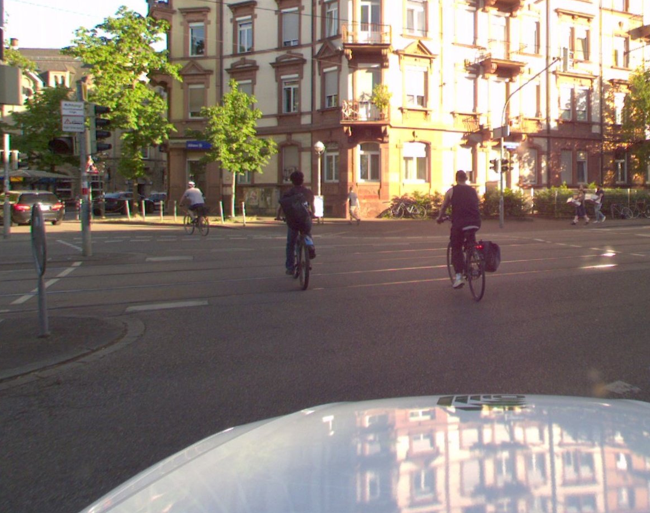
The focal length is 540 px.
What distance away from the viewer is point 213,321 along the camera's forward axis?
6485 mm

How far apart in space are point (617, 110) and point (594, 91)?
2.59 meters

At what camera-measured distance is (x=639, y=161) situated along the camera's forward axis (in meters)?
26.8

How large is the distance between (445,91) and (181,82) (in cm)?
1573

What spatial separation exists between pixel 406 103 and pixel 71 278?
754 inches

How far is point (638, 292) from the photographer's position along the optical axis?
275 inches

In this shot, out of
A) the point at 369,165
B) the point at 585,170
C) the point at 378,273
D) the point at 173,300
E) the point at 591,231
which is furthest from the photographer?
the point at 585,170

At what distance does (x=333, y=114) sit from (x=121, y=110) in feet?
35.9

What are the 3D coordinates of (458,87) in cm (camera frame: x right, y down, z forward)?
(690, -867, 2692)

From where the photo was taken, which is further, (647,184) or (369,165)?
(647,184)

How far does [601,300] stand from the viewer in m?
6.69

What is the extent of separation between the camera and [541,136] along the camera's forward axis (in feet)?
92.1

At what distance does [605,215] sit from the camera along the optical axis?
2218 cm

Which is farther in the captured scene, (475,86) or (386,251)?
(475,86)

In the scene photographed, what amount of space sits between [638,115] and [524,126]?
21.0 feet

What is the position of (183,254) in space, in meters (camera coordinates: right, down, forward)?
(-2.94, -0.10, 13.44)

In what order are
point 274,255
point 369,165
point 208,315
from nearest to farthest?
point 208,315 → point 274,255 → point 369,165

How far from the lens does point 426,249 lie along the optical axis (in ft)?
45.2

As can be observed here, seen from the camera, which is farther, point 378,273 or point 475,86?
point 475,86

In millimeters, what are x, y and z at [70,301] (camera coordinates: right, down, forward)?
(-3125, 522, 8312)

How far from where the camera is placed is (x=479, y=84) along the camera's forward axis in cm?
2698

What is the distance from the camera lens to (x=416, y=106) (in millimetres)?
26424

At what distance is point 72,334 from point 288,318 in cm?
196
